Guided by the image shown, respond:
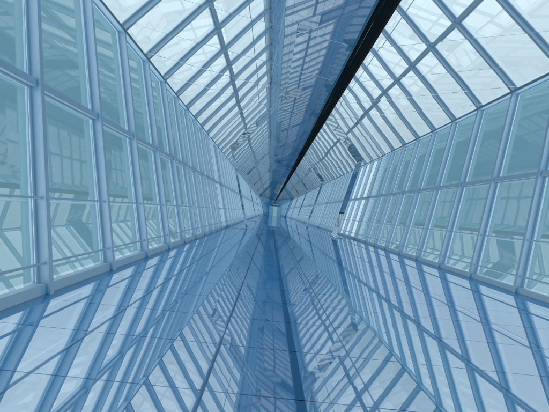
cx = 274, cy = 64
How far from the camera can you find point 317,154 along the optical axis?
2100 centimetres

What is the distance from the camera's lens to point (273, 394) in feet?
8.74

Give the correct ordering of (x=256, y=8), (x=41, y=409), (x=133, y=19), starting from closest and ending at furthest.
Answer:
(x=41, y=409)
(x=256, y=8)
(x=133, y=19)

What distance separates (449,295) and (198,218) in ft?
63.7

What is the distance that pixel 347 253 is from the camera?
1398 centimetres

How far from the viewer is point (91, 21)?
7.77 meters

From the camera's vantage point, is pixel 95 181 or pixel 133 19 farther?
pixel 95 181

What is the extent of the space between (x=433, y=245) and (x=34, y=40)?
28185 millimetres

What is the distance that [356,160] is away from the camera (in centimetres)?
2612

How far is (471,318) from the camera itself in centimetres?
553

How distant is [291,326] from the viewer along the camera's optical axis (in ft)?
14.1

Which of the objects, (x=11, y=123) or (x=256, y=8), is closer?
(x=256, y=8)

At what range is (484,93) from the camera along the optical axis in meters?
11.4

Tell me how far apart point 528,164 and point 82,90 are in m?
33.2

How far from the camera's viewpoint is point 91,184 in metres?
26.2

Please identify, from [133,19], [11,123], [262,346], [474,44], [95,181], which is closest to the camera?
[262,346]

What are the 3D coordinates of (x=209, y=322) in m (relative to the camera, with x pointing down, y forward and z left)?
(2.37, 4.16, 0.60)

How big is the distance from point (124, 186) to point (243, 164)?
40.7ft

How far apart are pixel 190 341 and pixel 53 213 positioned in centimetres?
2880

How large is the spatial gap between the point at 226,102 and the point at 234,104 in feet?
0.95

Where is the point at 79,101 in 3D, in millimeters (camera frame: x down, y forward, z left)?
(2633, 32157, 13806)

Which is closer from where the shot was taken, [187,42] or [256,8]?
[256,8]

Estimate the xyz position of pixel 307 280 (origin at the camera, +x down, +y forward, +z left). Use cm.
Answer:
(352, 738, -54)
